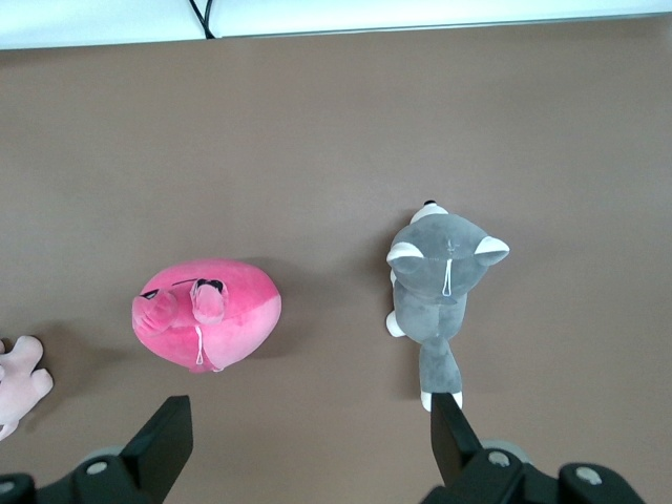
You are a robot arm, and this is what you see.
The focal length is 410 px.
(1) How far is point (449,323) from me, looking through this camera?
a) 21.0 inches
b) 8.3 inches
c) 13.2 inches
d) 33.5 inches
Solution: a)
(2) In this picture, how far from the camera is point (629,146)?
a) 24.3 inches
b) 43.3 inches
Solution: a)
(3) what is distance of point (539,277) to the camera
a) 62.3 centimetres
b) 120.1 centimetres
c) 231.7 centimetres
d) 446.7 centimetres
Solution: a)
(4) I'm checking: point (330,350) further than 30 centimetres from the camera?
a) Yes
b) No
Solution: a)
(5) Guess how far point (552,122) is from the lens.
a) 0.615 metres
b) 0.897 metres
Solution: a)
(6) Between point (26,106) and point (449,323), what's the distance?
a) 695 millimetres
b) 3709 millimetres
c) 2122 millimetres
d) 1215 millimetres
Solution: a)
